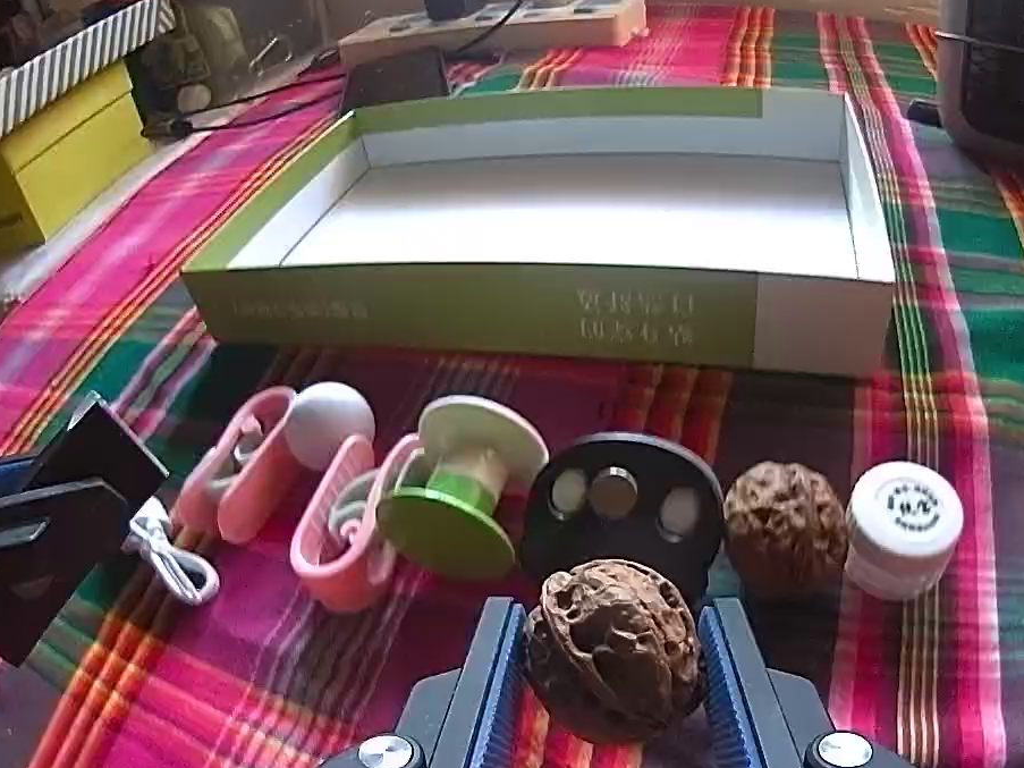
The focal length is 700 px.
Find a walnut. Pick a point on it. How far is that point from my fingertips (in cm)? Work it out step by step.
Where the fingertips would meet: at (611, 635), depth ≈ 12.9 cm
Walnut: at (612, 642), depth ≈ 10.2 cm
Forward = object depth − fingertip depth = 10.2 − 12.9 = -2.7 cm
Right of the fingertips ≈ 0.0 cm
Down from the fingertips ≈ -0.7 cm
Straight-line distance = √(forward² + right² + down²) = √((-2.7)² + 0.0² + (-0.7)²) = 2.8 cm
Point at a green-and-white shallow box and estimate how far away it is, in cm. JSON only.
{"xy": [587, 222], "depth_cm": 26.7}
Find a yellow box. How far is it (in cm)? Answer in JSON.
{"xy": [96, 119], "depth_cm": 40.0}
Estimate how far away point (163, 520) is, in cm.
17.8
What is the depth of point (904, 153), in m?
0.297
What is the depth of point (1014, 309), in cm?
21.1
